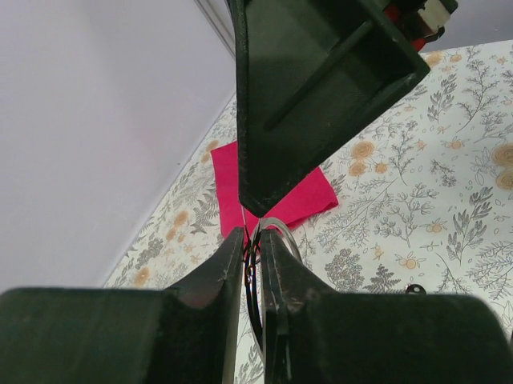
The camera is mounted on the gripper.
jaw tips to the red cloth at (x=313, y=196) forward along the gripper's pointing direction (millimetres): 247
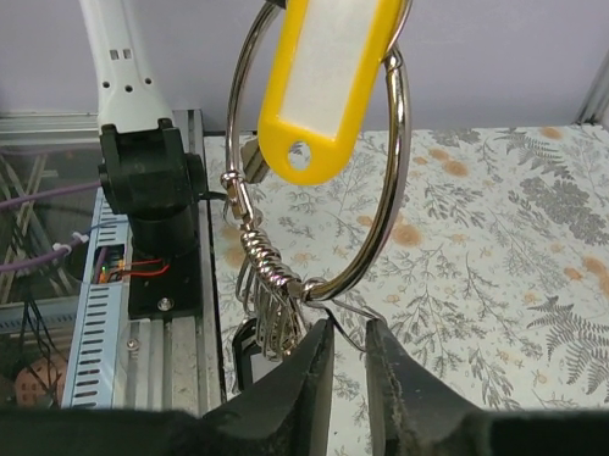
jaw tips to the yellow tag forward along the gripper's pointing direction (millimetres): 16
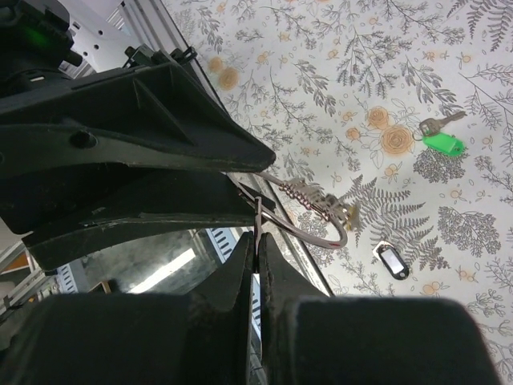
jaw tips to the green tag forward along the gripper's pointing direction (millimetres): 220
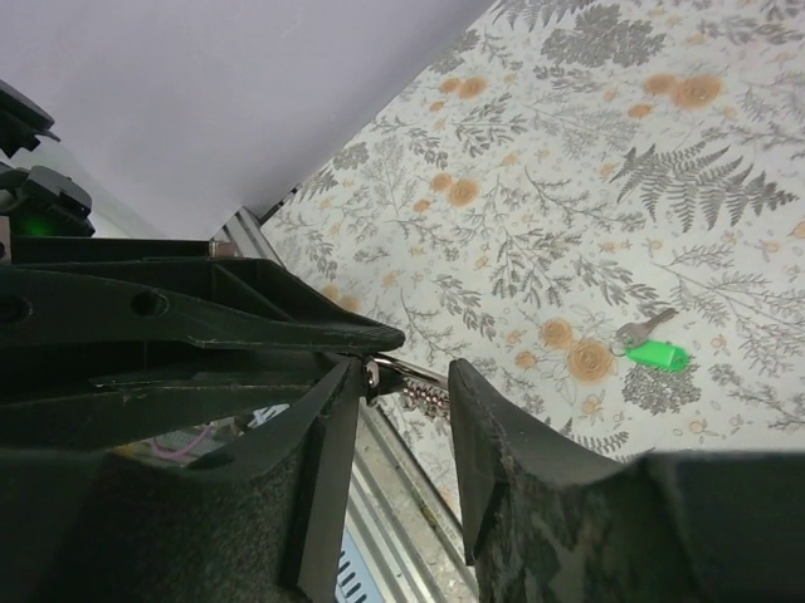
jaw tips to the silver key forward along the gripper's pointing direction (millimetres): 176
